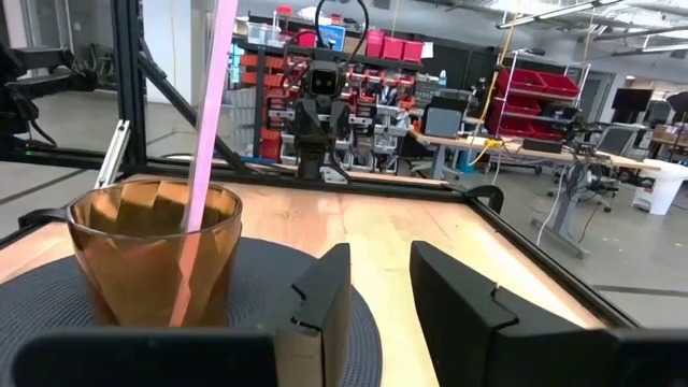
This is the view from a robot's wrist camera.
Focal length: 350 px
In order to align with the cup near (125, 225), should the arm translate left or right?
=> left
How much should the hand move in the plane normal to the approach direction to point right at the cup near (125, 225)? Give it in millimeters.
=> left 151 millimeters, down 39 millimeters
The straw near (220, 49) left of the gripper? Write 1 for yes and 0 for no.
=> 1
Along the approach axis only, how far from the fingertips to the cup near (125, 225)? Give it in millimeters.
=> 105 millimeters
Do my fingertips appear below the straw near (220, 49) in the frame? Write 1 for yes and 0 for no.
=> 1
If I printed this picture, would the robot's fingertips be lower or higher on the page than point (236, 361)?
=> higher
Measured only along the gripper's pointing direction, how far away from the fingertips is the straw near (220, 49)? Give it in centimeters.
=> 6.2 centimeters
